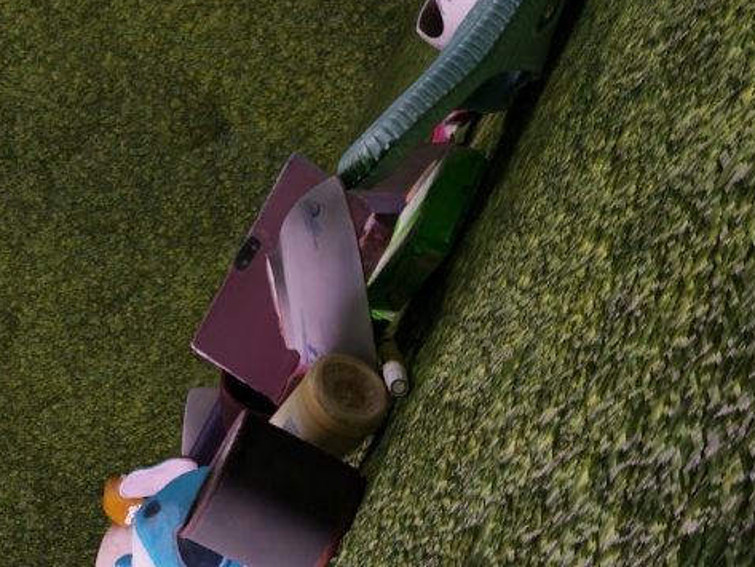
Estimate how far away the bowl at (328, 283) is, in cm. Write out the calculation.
Endpoints: (334, 177), (363, 362)
True size: about 12.3 cm
Apparent size = sqrt((363 - 334)^2 + (362 - 177)^2) = 187 px
Focal length: about 1460 px
Depth = focal length * true size / apparent size = 1460 * 12.3 / 187 = 96.0 cm
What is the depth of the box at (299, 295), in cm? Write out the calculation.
Endpoints: (359, 194), (251, 389)
True size: about 17.5 cm
Apparent size = sqrt((359 - 251)^2 + (389 - 194)^2) = 223 px
Depth = focal length * true size / apparent size = 1460 * 17.5 / 223 = 114.6 cm
